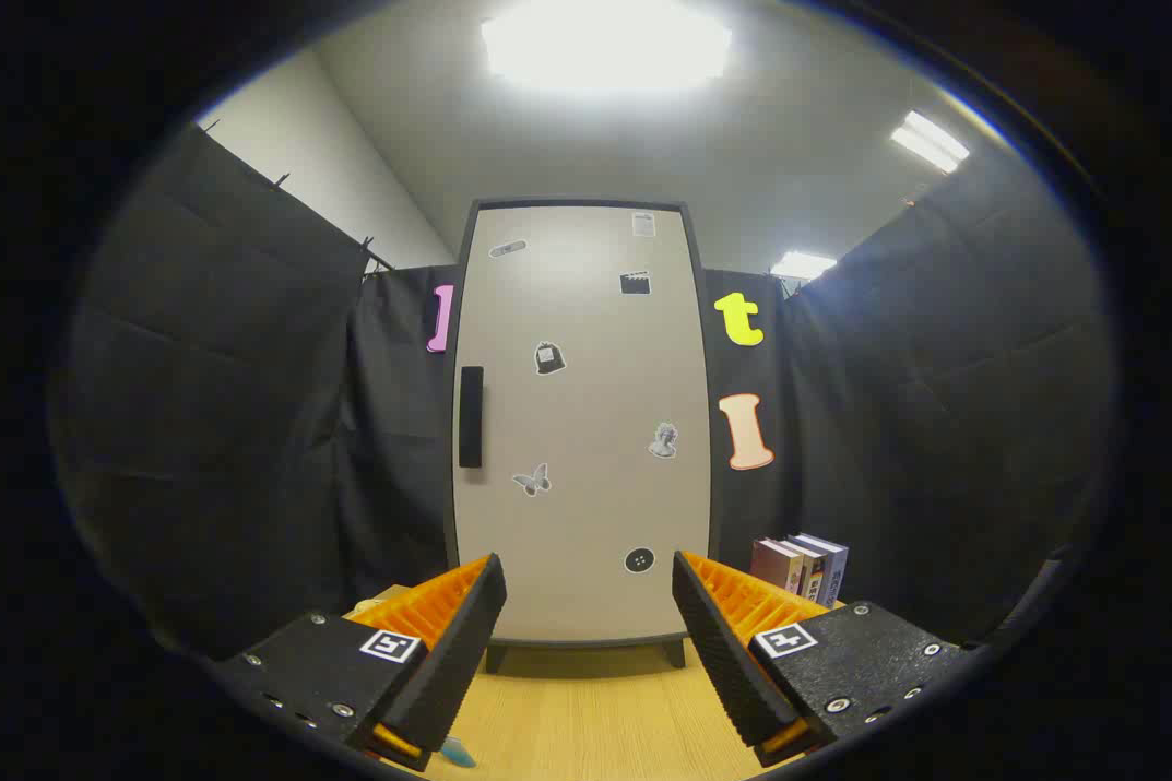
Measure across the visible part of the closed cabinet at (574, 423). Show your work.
Real size ≈ 32.6 cm
Edge pixels: (453, 423), (709, 423)
Apparent size = 709 - 453 = 256 px
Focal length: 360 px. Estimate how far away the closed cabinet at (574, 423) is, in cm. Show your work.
Depth = focal length * real size / apparent size = 360 * 32.6 / 256 = 45.8 cm
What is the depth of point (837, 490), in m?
0.916
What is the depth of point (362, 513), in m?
0.925
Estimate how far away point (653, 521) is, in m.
0.429
